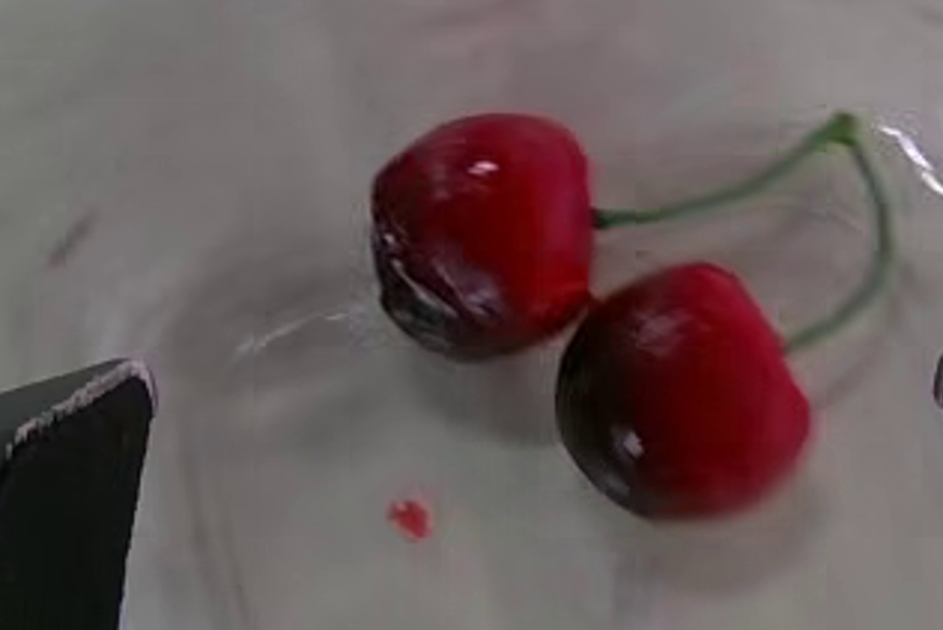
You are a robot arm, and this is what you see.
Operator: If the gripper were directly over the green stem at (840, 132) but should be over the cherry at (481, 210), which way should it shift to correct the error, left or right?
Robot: left
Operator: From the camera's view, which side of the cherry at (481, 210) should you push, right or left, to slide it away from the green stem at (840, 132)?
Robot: right
